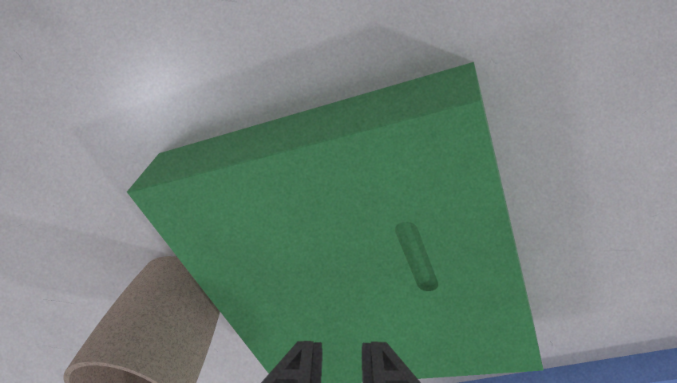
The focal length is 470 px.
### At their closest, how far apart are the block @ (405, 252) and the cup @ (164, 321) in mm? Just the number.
14

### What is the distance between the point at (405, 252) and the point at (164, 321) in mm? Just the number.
124

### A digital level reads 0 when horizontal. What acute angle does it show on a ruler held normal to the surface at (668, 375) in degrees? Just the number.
1

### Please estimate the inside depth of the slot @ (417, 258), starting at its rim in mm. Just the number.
3

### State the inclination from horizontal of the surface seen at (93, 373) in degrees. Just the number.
89

